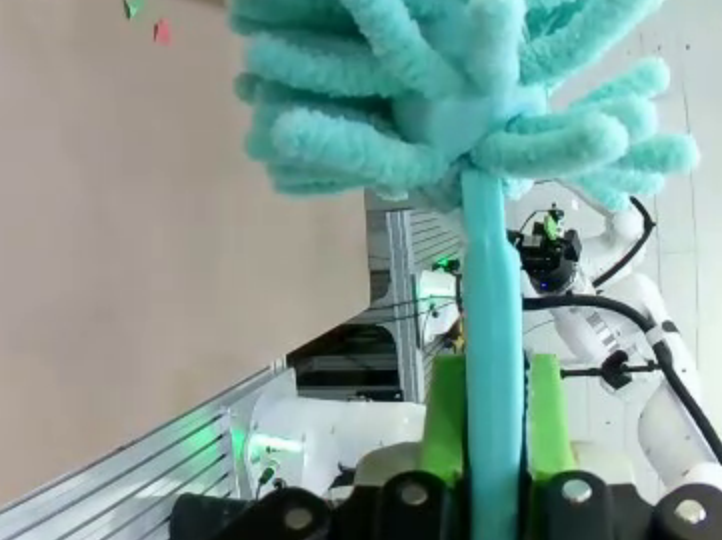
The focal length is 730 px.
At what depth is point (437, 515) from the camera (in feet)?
0.33

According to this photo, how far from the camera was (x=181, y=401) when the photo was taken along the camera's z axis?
660 mm

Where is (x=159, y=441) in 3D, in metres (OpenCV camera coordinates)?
(-0.246, 0.215, 0.858)

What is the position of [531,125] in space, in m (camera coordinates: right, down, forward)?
(0.030, -0.025, 0.121)

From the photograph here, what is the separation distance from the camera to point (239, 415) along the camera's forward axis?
104.3 cm

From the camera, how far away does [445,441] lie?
11.7cm

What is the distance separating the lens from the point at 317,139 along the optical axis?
0.12 m

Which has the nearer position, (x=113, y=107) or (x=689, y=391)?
(x=113, y=107)

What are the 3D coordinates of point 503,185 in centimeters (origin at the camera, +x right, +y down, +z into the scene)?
(2.6, -1.5, 12.9)

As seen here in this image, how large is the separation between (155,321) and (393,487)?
21.75 inches

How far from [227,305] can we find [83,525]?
28.7cm

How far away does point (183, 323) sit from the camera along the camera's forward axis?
2.190 feet

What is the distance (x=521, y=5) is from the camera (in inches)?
4.33

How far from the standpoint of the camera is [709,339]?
11.232 ft

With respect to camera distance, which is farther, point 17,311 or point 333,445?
point 333,445

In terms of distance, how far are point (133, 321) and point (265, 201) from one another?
30.1 cm

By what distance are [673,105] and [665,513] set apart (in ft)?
12.23

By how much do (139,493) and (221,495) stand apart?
0.673 ft

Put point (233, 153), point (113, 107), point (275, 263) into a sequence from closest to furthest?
point (113, 107), point (233, 153), point (275, 263)

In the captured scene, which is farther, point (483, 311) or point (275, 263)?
point (275, 263)

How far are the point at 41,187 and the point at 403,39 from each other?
443 millimetres

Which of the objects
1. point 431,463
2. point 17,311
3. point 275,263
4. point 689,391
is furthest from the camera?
point 689,391

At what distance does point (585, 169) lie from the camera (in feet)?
0.38
